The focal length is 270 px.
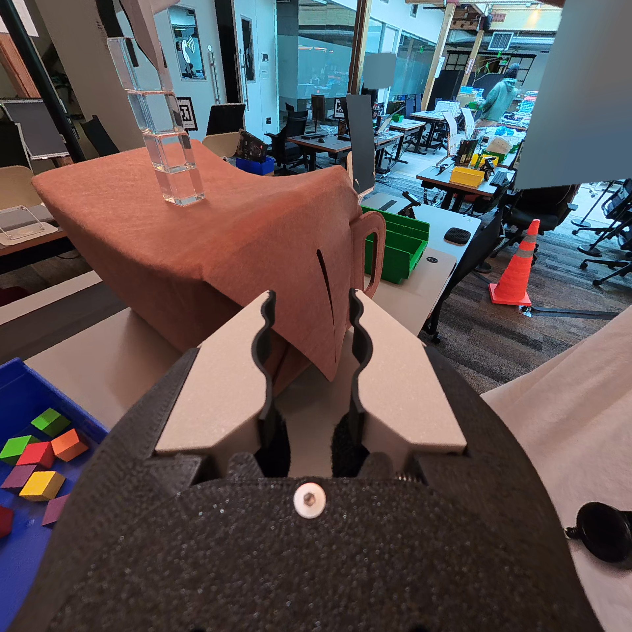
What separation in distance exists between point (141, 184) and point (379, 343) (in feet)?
1.42

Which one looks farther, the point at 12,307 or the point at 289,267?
the point at 12,307

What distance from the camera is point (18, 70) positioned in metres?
1.73

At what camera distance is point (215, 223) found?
268mm

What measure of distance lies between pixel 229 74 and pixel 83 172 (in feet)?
19.90

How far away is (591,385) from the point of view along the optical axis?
203 millimetres

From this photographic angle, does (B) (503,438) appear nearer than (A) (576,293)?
Yes

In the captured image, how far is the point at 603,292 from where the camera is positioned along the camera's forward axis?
104.08 inches

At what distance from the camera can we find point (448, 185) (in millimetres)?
2653

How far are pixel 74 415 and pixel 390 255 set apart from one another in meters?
0.65

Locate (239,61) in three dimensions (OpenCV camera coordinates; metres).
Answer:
(-1.309, -4.341, 4.515)

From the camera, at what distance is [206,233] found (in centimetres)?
25.1

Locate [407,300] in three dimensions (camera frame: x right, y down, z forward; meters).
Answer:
(0.228, -0.039, 0.663)

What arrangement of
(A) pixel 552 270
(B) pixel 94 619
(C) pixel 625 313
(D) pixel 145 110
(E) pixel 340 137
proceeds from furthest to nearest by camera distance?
(E) pixel 340 137 > (A) pixel 552 270 > (D) pixel 145 110 > (C) pixel 625 313 > (B) pixel 94 619

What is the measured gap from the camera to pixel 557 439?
0.717 feet

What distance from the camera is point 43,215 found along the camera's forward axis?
4.998ft

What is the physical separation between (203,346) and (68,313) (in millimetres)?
671

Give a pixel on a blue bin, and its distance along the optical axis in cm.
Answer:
(20, 383), 36.3 cm
